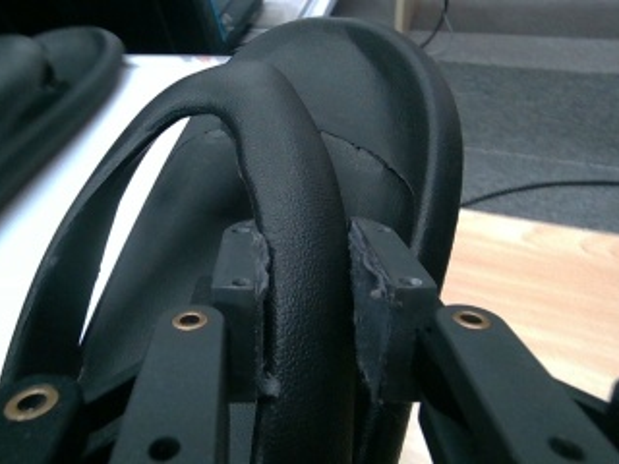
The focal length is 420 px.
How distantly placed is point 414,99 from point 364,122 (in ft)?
0.070

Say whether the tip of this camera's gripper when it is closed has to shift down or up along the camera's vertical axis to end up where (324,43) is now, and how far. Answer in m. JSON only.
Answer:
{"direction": "up", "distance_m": 0.087}

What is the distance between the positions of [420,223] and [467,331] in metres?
0.050

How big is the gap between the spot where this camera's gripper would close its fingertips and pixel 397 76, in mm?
86

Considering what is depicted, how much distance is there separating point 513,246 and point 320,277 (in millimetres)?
321

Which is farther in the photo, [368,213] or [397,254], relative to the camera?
[368,213]

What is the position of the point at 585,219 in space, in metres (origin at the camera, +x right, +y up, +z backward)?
(0.692, 0.032, -1.121)

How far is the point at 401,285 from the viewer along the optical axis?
0.237ft

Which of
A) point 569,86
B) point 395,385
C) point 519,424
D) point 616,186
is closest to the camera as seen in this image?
point 519,424

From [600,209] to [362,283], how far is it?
1271 millimetres

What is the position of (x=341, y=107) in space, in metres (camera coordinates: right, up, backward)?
(0.012, 0.049, -0.167)

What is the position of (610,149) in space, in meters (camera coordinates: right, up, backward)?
(0.822, 0.226, -1.226)

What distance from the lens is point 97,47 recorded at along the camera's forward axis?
28.3cm

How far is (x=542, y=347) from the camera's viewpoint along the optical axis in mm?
318

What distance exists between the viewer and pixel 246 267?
7.8cm

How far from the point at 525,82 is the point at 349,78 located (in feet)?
4.814

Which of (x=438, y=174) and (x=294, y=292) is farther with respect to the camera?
(x=438, y=174)

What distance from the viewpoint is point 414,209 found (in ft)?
0.399

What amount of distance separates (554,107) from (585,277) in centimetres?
119.7

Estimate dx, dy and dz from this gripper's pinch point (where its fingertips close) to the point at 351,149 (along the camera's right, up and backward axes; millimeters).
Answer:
(16, 36, -43)

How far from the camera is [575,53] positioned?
1453 millimetres

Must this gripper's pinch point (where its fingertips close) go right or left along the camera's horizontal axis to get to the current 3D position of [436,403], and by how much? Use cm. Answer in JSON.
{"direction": "right", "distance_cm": 2.1}

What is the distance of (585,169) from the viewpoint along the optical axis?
1.200 m

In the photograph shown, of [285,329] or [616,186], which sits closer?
[285,329]

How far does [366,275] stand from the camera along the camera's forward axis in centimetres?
8.4

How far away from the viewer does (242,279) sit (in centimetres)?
7.4

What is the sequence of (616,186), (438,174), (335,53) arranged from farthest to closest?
(616,186) → (335,53) → (438,174)
